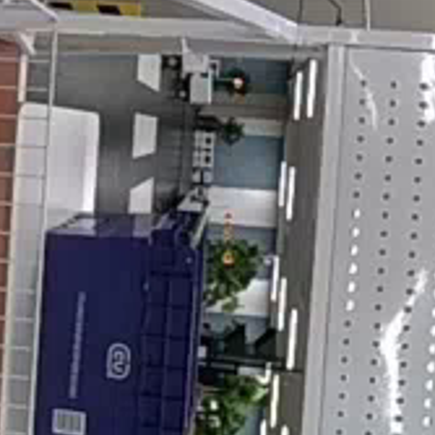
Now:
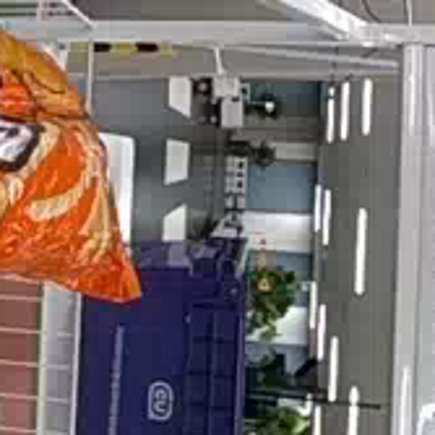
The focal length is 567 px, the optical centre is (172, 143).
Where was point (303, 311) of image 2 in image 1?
[265, 283]
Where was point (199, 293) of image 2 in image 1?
[157, 262]
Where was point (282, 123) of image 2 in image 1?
[251, 100]
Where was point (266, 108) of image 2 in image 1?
[235, 84]
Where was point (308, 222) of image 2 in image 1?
[273, 198]
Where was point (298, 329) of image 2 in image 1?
[259, 301]
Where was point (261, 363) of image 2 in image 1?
[223, 333]
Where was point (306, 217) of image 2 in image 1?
[271, 193]
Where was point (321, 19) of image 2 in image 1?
[254, 22]
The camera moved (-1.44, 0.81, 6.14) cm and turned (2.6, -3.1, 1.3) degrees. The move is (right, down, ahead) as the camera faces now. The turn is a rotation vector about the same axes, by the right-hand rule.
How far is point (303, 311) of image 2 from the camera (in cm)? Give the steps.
Match in image 1: (265, 283)
Lens distortion: small
Without the rotation = (265, 283) rotated by (-2.6, 3.1, -1.3) degrees = (302, 310)
Disparity in x = 302 − 303 = -1 px, too small to triangulate
Depth ≈ 707.5 cm
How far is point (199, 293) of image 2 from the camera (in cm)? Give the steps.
Match in image 1: (157, 262)
Lens distortion: small
Without the rotation = (157, 262) rotated by (-2.6, 3.1, -1.3) degrees = (191, 289)
Disparity in x = 191 − 199 = -8 px, too small to triangulate
Depth ≈ 102.9 cm
